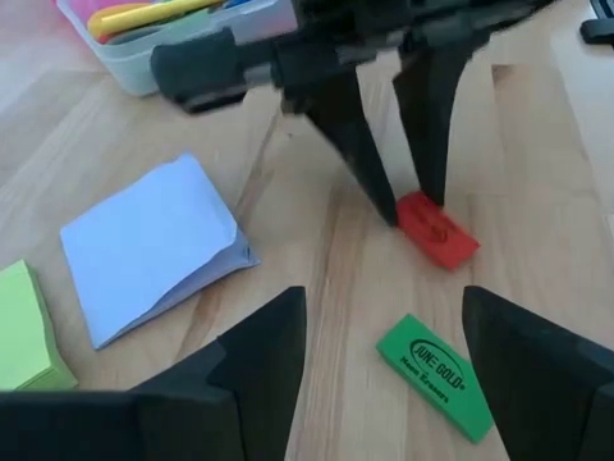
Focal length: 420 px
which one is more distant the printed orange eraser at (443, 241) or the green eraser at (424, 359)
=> the printed orange eraser
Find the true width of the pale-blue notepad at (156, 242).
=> 7.6 cm
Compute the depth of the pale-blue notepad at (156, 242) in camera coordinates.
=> 18.9 cm
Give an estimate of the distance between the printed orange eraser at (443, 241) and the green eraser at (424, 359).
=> 5.7 cm
